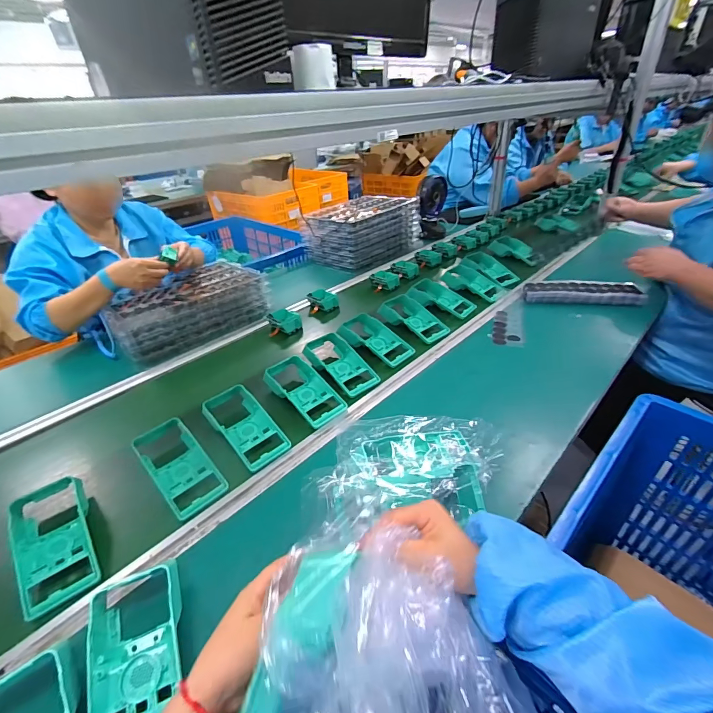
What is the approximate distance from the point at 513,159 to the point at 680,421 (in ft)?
5.997

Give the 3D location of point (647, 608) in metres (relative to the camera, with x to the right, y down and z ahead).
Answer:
(0.239, 0.207, 0.306)

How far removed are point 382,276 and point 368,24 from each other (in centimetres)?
58.7

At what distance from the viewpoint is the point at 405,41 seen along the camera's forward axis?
0.788 meters

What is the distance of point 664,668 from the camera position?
28.1 cm

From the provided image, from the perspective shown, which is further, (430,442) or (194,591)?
(430,442)

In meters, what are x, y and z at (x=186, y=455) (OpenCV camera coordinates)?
(-0.286, 0.166, 0.626)

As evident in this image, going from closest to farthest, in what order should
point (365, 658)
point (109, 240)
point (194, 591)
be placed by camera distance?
1. point (365, 658)
2. point (194, 591)
3. point (109, 240)

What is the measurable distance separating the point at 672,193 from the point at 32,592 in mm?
2609

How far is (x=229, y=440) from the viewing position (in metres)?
0.628

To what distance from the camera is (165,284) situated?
102.0cm

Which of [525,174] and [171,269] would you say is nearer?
[171,269]

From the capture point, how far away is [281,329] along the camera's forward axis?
0.933 meters

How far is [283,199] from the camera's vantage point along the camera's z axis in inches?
86.95

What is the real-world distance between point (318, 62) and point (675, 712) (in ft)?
2.427

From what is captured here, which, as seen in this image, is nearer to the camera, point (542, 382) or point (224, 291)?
point (542, 382)

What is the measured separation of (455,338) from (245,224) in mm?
1362

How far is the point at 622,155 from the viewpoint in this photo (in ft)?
4.355

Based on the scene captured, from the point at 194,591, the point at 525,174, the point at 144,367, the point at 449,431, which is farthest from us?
the point at 525,174

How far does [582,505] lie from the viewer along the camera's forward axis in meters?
0.460

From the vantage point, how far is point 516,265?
127.9 centimetres

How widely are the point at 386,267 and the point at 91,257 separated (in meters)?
0.843

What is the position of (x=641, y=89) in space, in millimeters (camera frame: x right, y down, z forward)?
(919, -860, 1200)
